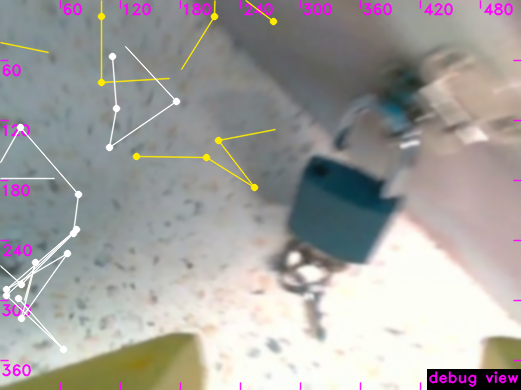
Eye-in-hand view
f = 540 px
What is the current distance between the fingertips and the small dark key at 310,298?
2.7 inches
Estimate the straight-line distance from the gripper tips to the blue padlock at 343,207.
1.7 inches
